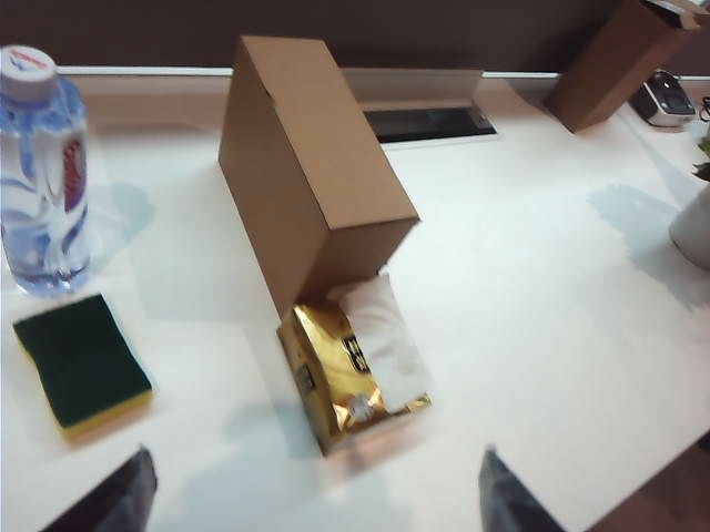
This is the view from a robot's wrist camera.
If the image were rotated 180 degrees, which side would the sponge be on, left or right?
Right
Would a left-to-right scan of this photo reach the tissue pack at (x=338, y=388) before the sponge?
No
